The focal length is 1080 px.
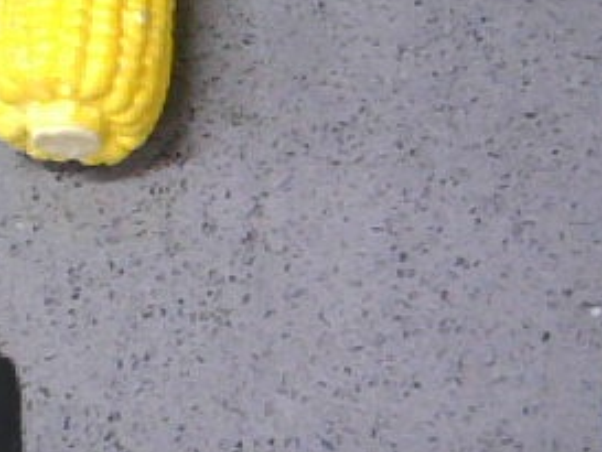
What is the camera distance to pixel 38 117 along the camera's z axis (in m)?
0.278

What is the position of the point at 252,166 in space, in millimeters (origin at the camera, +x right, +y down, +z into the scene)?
(-14, -17, 307)

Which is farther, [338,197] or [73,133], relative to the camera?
[338,197]

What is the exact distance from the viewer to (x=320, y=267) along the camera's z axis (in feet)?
0.953

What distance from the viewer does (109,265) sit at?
0.292m

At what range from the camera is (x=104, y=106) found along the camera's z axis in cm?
27.9

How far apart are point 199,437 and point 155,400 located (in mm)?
15

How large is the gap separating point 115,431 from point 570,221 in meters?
0.131

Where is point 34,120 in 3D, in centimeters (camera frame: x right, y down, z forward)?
(-6.9, -2.7, 27.9)

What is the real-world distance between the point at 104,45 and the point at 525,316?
0.129m

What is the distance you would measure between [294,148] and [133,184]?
4.7 cm

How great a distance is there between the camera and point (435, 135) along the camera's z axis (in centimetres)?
31.1

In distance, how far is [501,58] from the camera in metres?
0.325

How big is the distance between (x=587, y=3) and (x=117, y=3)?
148 millimetres

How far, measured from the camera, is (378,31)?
0.331m

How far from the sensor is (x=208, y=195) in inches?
11.90

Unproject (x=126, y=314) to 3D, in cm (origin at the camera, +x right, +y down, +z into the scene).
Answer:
(-4.5, 2.2, 28.5)

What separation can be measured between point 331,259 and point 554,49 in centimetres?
9.9

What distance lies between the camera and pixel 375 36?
0.330m
